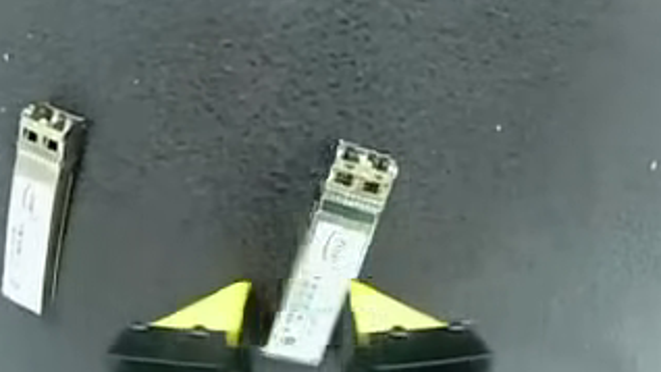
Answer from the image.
Input: Jaw opening for the optical module?
Output: 0.015 metres
Input: What's the distance from my viewpoint to the optical module?
a. 0.059 metres
b. 0.095 metres
Output: b. 0.095 metres
